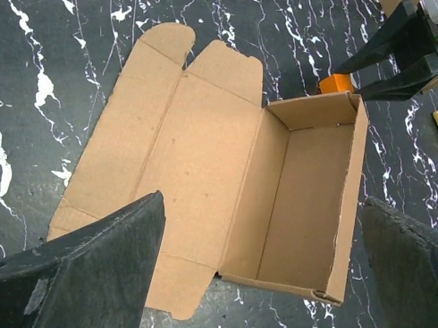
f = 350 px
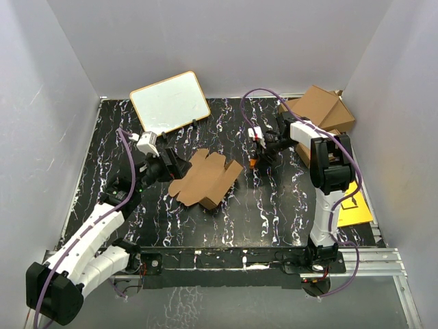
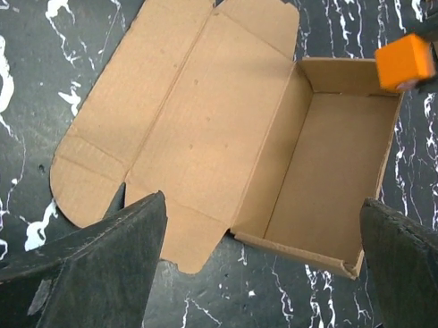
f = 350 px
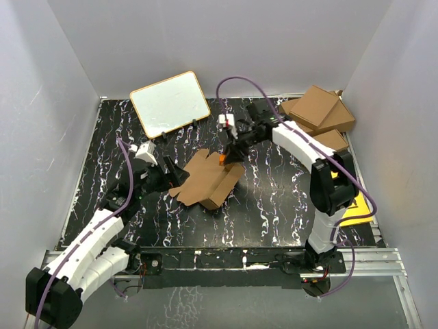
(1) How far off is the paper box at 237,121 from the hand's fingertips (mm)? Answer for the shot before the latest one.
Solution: about 178 mm
